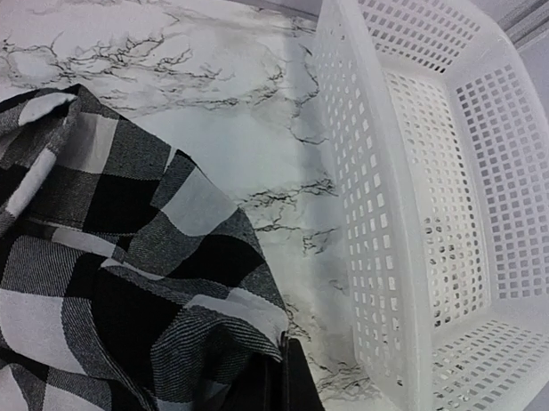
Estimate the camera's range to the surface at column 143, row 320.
Approx. 0.096 m.
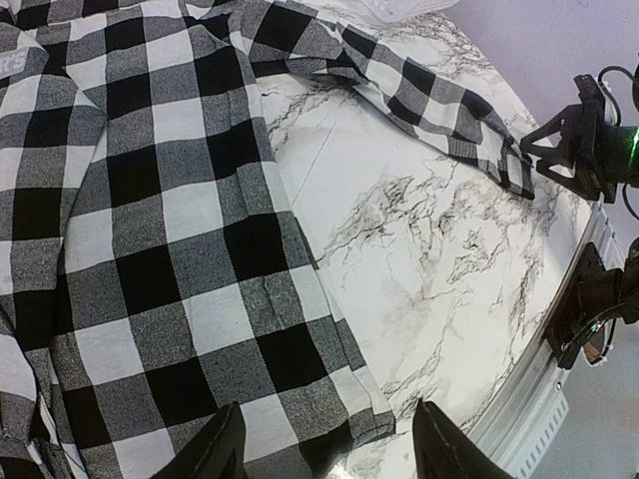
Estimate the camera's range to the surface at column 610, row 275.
Approx. 0.305 m.
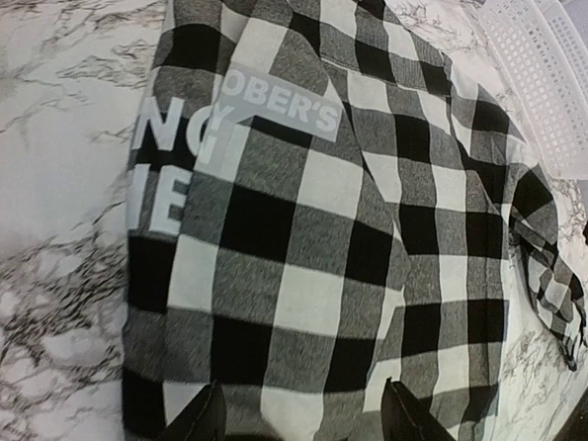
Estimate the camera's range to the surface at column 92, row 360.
Approx. 0.153 m.
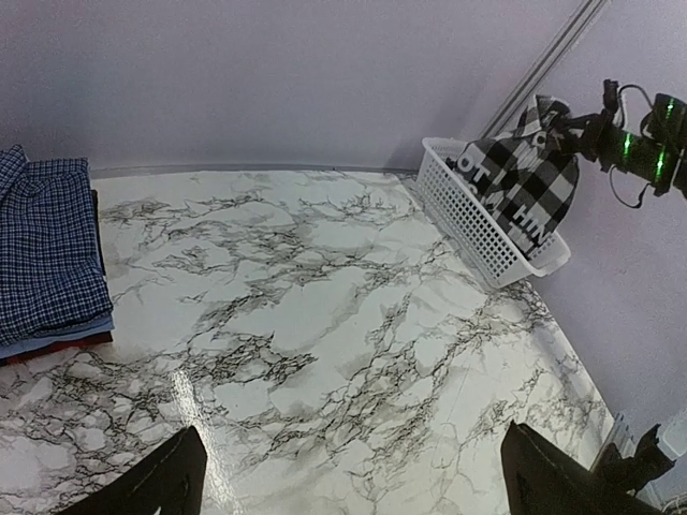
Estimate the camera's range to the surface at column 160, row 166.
Approx. 0.471 m.
